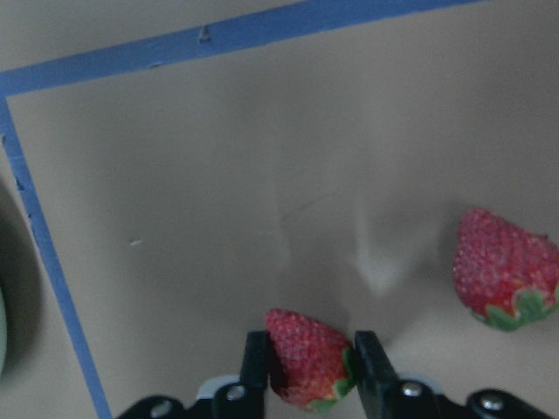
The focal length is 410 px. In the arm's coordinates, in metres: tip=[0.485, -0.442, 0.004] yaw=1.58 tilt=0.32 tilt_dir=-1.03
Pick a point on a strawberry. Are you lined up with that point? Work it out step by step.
Strawberry: pixel (505, 271)
Going straight down, the gripper lands at: (311, 356)
Gap right in the image ≈ 0.058 m
Gap up in the image ≈ 0.051 m
Image right, in the arm's axes = (cos(yaw), sin(yaw)) = (cos(1.58), sin(1.58)) = (-0.009, 1.000)
Image up, in the arm's axes = (-sin(yaw), cos(yaw)) = (-1.000, -0.009)
Move = gap right × image right + gap up × image up = 0.058 × (-0.009, 1.000) + 0.051 × (-1.000, -0.009) = (-0.052, 0.058) m
Goal = tip + move = (0.485, -0.442) + (-0.052, 0.058) = (0.433, -0.384) m
Distance to move = √((-0.052)² + 0.058²) = 0.078 m
Lined up (within 0.02 m)? 0.078 ≥ 0.02, so no
